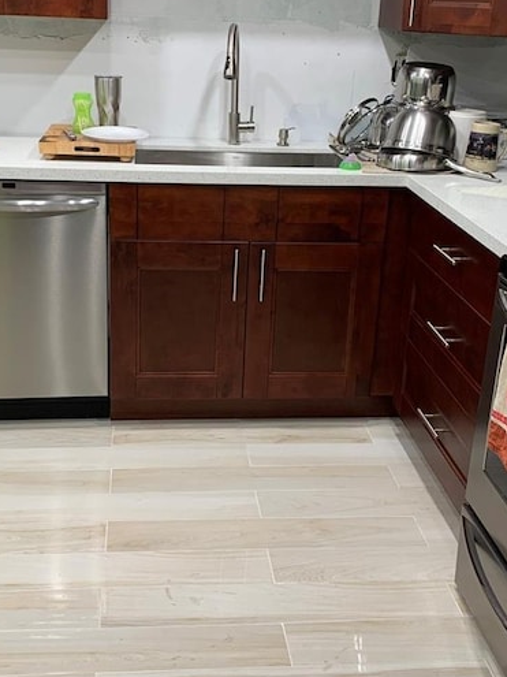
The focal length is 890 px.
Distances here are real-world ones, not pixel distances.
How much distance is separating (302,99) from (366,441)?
1351 mm

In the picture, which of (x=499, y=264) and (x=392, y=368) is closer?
(x=499, y=264)

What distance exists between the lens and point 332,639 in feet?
7.24

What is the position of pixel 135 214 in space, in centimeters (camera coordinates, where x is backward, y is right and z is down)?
(-293, -39, -41)

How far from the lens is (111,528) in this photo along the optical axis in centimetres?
259

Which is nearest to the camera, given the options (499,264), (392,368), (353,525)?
(499,264)

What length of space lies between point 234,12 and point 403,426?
1675mm

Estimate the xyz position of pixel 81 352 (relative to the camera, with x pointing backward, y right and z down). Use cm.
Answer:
(-309, -60, 5)

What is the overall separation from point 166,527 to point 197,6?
6.37 ft

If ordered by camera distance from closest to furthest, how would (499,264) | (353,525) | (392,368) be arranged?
(499,264), (353,525), (392,368)

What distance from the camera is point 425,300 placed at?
2.89 m

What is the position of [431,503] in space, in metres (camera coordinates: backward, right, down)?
(-2.81, 0.55, 0.51)

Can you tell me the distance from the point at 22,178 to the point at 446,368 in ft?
4.78

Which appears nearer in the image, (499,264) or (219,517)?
(499,264)

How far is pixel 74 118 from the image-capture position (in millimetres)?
3330

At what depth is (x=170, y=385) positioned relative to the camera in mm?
3167

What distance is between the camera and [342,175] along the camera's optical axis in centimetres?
296

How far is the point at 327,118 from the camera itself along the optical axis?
11.5 feet

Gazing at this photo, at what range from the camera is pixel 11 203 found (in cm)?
286

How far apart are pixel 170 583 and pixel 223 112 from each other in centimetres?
187

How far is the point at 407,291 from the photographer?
3.09 m

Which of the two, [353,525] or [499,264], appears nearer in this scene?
[499,264]

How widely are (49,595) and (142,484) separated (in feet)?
1.91
